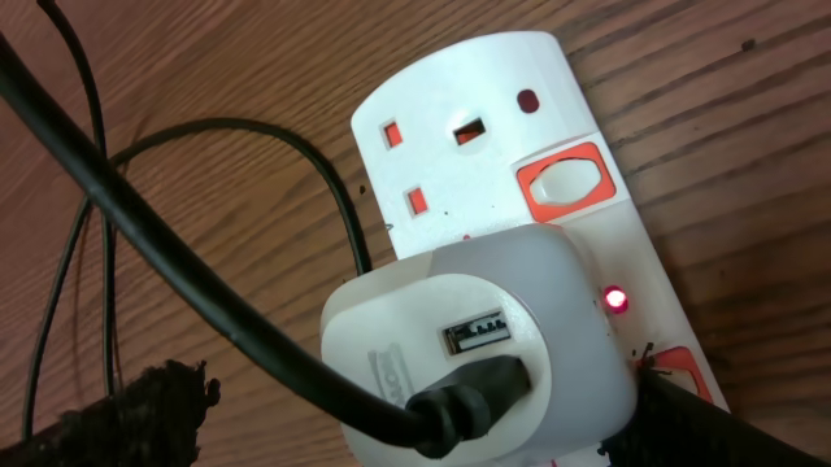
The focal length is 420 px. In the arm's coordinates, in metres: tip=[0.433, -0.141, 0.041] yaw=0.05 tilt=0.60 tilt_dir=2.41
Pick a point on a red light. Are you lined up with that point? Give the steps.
Red light: at (616, 292)
Where the gripper would land, going straight down: (410, 386)
Gap right in the picture ≈ 0.041 m
Gap up in the picture ≈ 0.020 m
Picture right, in the arm's axes = (cos(yaw), sin(yaw)) = (cos(0.05), sin(0.05)) = (0.999, 0.050)
Picture up, in the arm's axes = (-sin(yaw), cos(yaw)) = (-0.050, 0.999)
Move = gap right * picture right + gap up * picture up = 0.041 * (0.999, 0.050) + 0.020 * (-0.050, 0.999) = (0.040, 0.022) m
Goal = tip + move = (0.433, -0.141) + (0.040, 0.022) = (0.473, -0.119) m
Distance to move = sqrt(0.040^2 + 0.022^2) = 0.046 m
Lined up (within 0.02 m)? 0.046 >= 0.02, so no
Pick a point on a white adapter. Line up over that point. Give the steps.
White adapter: at (488, 297)
Where the gripper would land, going straight down: (410, 386)
Gap right in the picture ≈ 0.020 m
Gap up in the picture ≈ 0.023 m
Picture right, in the arm's axes = (cos(yaw), sin(yaw)) = (cos(0.05), sin(0.05)) = (0.999, 0.050)
Picture up, in the arm's axes = (-sin(yaw), cos(yaw)) = (-0.050, 0.999)
Move = gap right * picture right + gap up * picture up = 0.020 * (0.999, 0.050) + 0.023 * (-0.050, 0.999) = (0.019, 0.024) m
Goal = tip + move = (0.433, -0.141) + (0.019, 0.024) = (0.452, -0.117) m
Distance to move = sqrt(0.019^2 + 0.024^2) = 0.031 m
Lined up before moving (within 0.02 m)? 0.031 >= 0.02, so no
